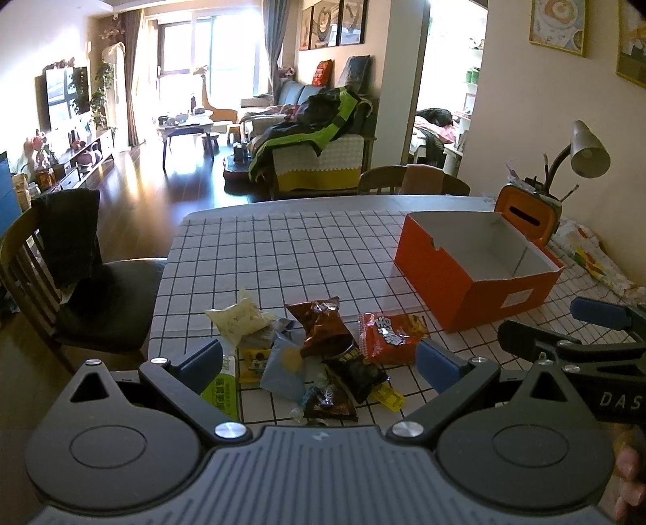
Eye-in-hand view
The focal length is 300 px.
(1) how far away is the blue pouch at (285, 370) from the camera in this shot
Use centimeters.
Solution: 35.6 centimeters
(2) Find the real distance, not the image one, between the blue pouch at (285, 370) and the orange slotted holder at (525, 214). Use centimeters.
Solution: 73.3 centimeters
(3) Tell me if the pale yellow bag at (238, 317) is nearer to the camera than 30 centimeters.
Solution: No
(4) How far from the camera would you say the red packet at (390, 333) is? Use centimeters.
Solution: 41.1 centimeters
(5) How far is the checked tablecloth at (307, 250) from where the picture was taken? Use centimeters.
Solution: 60.8 centimeters
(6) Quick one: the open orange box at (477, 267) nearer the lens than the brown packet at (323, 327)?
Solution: No
